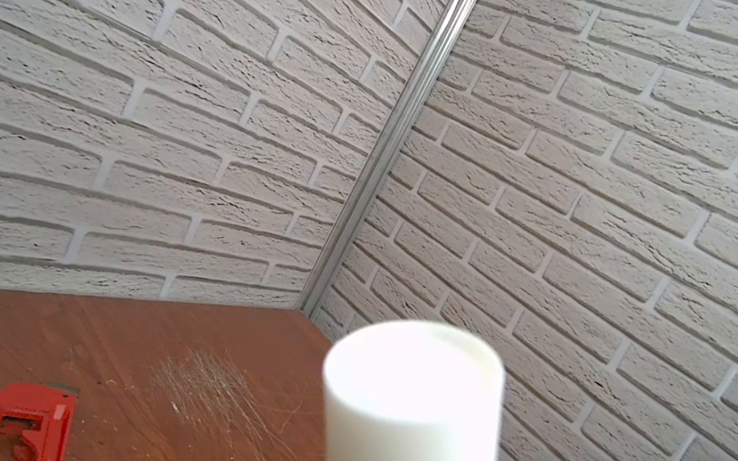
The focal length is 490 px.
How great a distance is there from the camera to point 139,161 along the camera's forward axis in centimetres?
65.8

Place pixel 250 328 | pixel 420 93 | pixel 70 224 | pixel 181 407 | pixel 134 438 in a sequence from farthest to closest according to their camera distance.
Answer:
pixel 420 93 > pixel 250 328 > pixel 70 224 > pixel 181 407 > pixel 134 438

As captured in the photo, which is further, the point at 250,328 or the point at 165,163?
the point at 250,328

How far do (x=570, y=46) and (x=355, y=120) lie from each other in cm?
36.4

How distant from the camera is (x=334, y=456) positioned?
6.3 centimetres

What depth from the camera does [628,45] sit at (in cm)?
68.5

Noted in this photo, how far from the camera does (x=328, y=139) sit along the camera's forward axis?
33.10 inches

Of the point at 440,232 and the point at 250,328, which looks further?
the point at 440,232

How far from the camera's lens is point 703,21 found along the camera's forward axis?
2.058ft

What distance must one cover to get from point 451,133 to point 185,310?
19.58 inches

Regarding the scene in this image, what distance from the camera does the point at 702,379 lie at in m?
0.575

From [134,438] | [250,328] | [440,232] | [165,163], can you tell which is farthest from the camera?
[440,232]

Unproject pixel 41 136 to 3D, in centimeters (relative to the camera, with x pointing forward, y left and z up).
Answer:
(57.4, 35.4, 9.6)

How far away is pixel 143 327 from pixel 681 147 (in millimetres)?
726

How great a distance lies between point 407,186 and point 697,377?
52.0 cm

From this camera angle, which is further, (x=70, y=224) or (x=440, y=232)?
(x=440, y=232)

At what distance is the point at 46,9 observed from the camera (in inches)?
20.73

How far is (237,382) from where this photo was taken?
2.083ft

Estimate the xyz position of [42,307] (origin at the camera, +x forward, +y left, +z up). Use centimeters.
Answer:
(58.6, 36.2, -8.1)

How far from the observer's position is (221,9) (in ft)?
2.077

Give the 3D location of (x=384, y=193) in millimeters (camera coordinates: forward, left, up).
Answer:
(922, -32, 62)

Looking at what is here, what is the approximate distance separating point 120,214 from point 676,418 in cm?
74.9

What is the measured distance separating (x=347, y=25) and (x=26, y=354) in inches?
22.13
